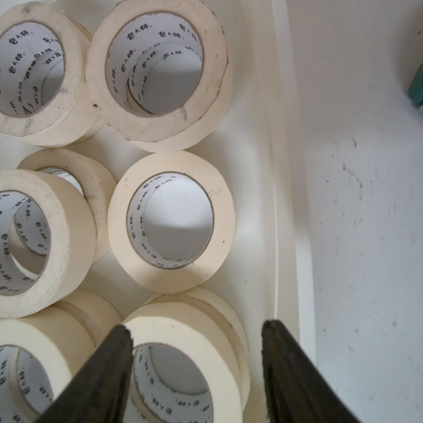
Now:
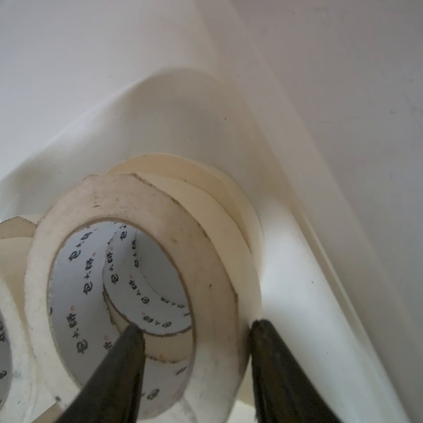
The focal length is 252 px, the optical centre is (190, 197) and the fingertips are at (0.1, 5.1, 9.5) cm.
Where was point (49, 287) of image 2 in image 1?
[113, 41]
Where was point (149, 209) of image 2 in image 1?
[198, 15]
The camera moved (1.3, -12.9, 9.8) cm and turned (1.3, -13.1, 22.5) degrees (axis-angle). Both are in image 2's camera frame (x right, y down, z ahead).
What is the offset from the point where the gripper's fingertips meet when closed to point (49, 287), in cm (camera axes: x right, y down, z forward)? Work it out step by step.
In image 1: (113, 41)
Lens distortion: small, but non-square pixels can throw off triangulation
Depth by eye ≈ 12.0 cm
Right of the camera ≈ -6.7 cm
Down from the camera ≈ 4.0 cm
From the fingertips = (right, down, depth) - fingertips = (-6.7, 4.0, 12.0) - (0.1, 5.1, 9.5) = (-6.8, -1.1, 2.5) cm
Between the fingers? no
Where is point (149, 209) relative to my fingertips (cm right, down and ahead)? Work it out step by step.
In image 1: (198, 15)
Lens distortion: small, but non-square pixels can throw off triangulation
Depth by eye ≈ 9.4 cm
Right of the camera = (x - centre x) × depth / focal length = (149 - 190) × 9.4 / 252 = -1.5 cm
Down from the camera = (y - centre y) × depth / focal length = (209 - 197) × 9.4 / 252 = 0.4 cm
From the fingertips = (right, down, depth) - fingertips = (-1.5, 0.4, 9.4) - (0.1, 5.1, 9.5) = (-1.6, -4.7, -0.1) cm
Between the fingers? no
